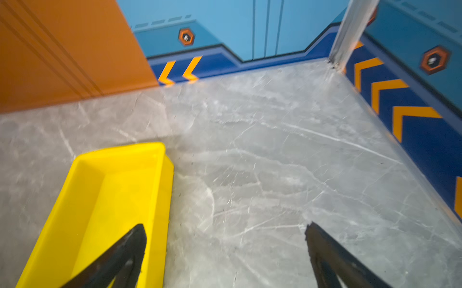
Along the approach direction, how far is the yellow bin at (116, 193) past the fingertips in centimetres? 21.3 centimetres
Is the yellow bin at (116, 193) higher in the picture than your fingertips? yes
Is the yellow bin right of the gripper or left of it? left
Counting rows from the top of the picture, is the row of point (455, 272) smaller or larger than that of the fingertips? larger
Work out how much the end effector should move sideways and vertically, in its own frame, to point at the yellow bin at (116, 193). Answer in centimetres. left: 25.2 centimetres; down: 17.1 centimetres
